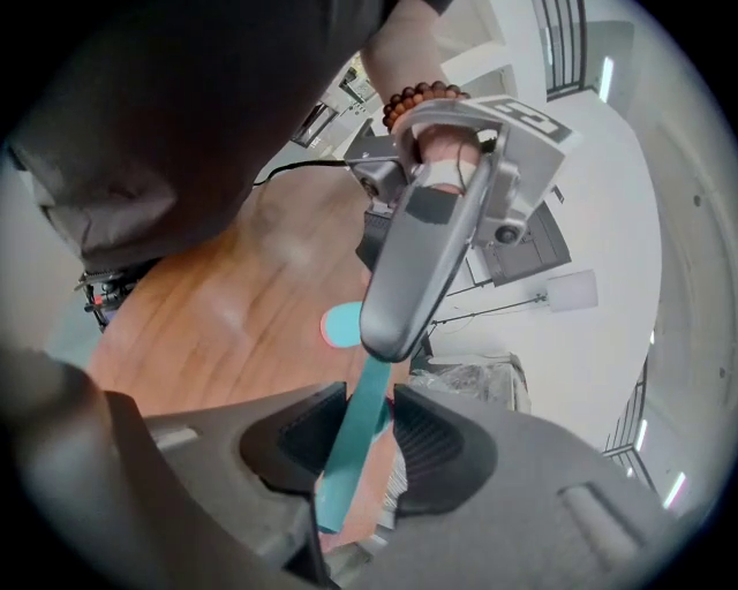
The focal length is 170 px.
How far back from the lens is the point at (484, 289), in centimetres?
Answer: About 140.1 cm.
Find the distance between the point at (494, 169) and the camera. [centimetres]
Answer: About 8.4 cm.
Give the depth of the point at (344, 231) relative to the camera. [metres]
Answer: About 0.459 m.
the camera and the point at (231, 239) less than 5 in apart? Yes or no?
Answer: No.
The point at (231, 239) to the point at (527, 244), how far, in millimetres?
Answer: About 1702 mm.
